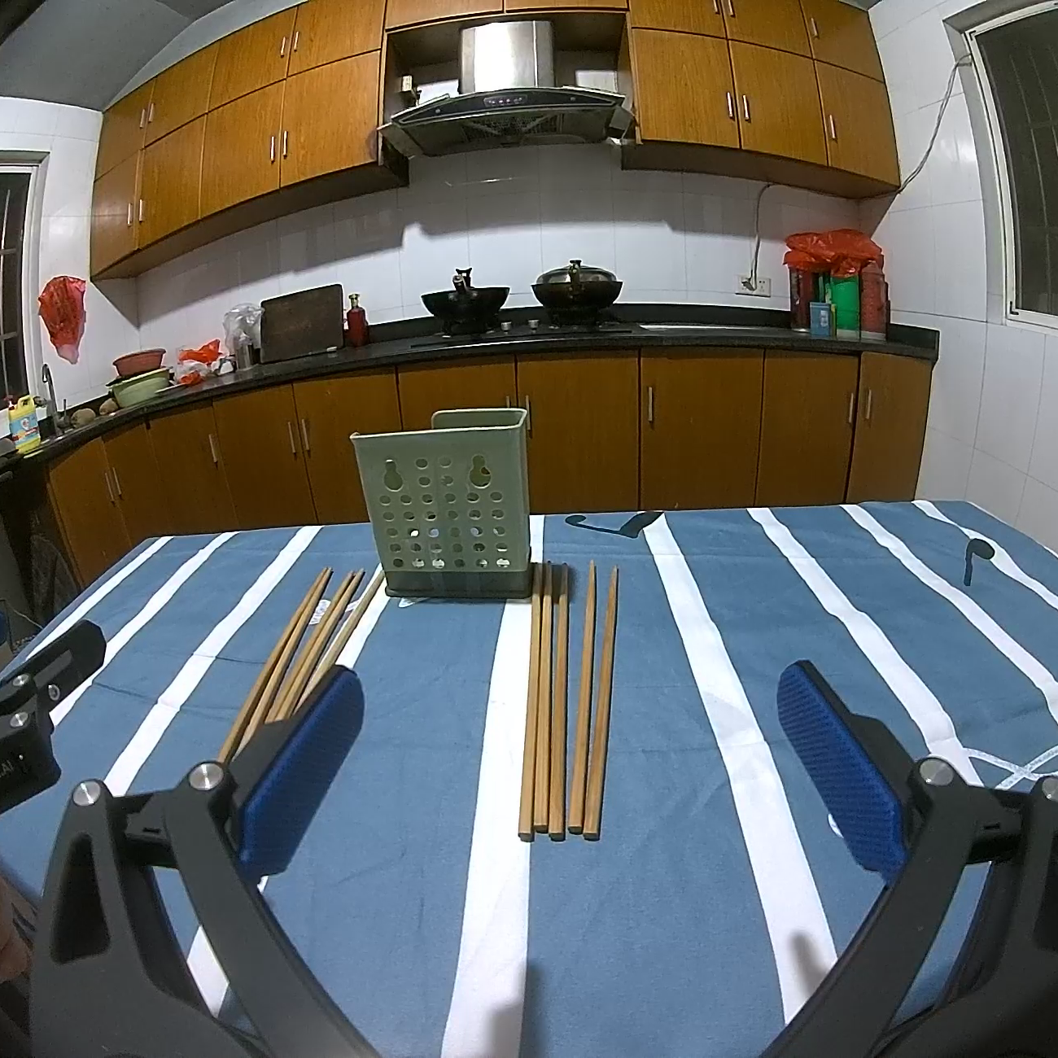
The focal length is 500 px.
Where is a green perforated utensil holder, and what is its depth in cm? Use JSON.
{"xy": [443, 490], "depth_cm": 37.0}
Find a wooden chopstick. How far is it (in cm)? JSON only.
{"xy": [592, 824], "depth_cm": 21.2}
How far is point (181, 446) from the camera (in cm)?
148.3
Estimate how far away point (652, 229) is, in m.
1.78
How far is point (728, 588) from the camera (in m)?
0.41
